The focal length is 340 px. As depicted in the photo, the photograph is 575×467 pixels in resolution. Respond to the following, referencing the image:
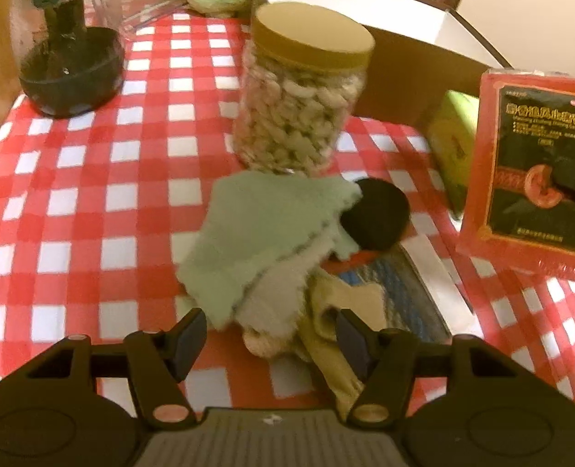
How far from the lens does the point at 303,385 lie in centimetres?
21.3

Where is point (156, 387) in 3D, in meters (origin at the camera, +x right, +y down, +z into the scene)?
(-0.029, 0.035, 0.067)

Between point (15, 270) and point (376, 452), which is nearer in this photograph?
point (376, 452)

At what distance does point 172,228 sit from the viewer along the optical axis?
0.26 m

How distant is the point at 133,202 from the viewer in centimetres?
26.5

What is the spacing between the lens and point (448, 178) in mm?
344

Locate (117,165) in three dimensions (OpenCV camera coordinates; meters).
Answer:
(-0.155, -0.063, 0.282)

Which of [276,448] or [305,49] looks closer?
[276,448]

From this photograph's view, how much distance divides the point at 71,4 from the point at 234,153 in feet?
0.71

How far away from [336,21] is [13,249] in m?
0.32

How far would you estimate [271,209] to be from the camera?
23.5 centimetres

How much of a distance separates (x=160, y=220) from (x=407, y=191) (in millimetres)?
243

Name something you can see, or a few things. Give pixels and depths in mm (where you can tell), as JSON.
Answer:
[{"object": "red-and-white checked tablecloth", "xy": [65, 198], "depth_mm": 251}, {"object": "dark-based glass container", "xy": [67, 41]}]

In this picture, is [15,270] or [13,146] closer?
[15,270]

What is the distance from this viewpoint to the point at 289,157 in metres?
0.29

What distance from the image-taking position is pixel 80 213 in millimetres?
248

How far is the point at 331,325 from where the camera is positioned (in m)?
0.20

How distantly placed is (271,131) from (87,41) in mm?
201
